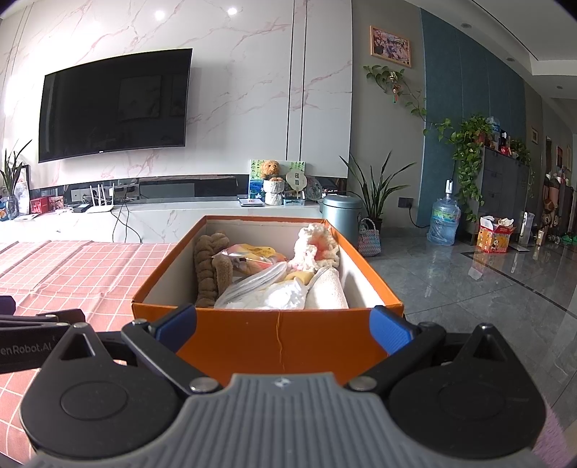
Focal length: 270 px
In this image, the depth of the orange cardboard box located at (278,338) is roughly 0.6 ft.
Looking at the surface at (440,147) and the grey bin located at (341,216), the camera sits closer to the grey bin located at (341,216).
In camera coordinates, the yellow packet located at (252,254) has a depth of 1.2 ft.
